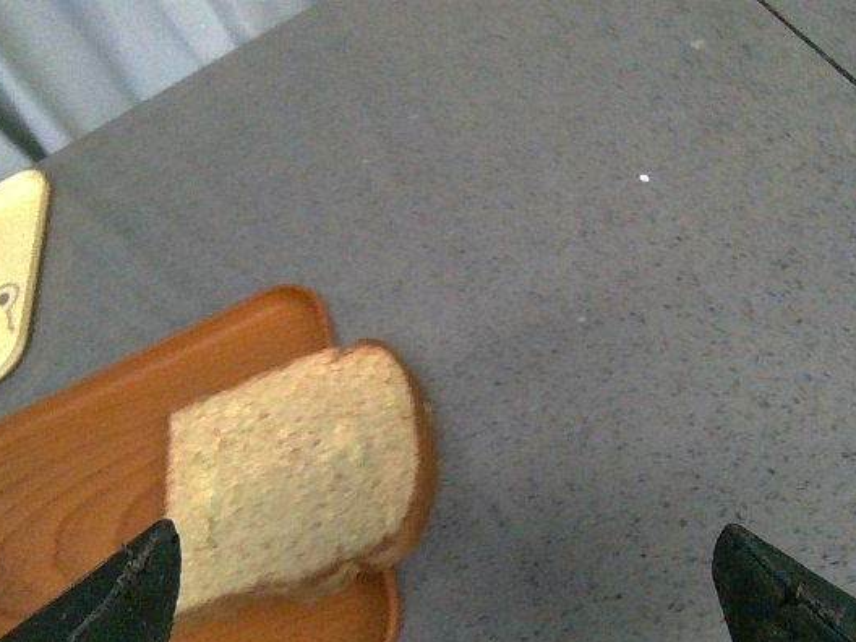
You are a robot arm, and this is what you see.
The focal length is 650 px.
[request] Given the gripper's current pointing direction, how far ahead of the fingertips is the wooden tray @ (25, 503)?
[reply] 8.7 in
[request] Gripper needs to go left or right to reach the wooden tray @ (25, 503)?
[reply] left
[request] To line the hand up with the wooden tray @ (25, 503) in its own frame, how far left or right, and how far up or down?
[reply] left 9.0 in; down 6.9 in
